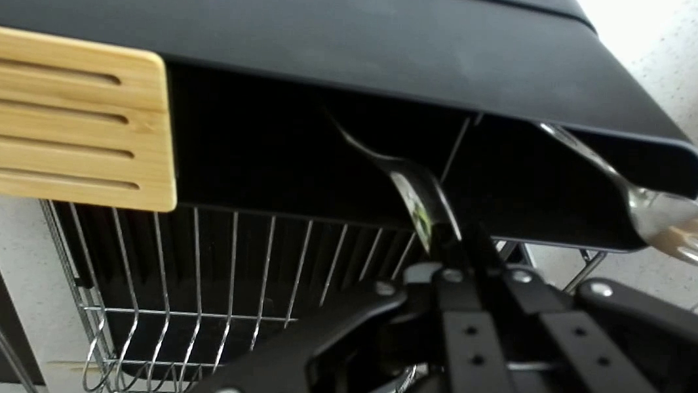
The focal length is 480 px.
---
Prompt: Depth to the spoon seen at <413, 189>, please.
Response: 17.3 cm

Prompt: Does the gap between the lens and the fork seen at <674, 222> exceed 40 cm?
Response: no

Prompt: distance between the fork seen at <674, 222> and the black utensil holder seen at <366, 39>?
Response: 14.1 cm

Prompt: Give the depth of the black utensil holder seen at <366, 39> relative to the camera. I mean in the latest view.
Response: 16.6 cm

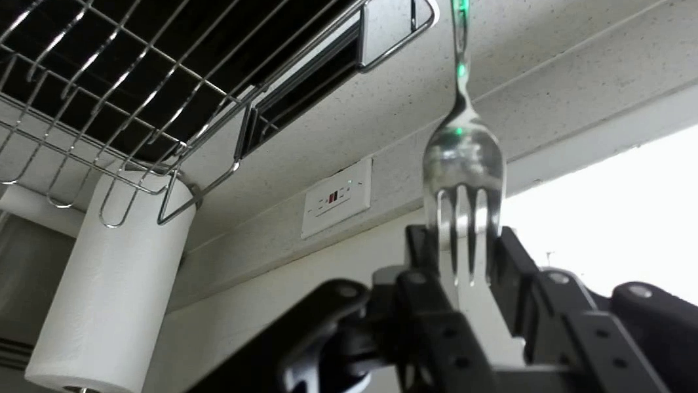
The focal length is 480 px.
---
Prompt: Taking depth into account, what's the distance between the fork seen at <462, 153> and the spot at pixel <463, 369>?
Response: 8.2 cm

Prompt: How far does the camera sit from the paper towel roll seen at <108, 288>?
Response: 58.5 cm

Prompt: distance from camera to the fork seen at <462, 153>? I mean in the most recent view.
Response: 15.1 cm

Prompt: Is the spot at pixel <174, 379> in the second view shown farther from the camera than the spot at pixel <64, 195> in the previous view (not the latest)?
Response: yes

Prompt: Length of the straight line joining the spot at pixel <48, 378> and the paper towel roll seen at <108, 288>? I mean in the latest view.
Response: 11.1 cm

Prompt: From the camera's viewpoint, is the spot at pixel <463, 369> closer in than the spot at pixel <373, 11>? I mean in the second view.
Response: yes

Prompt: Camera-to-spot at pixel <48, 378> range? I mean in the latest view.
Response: 54.8 cm

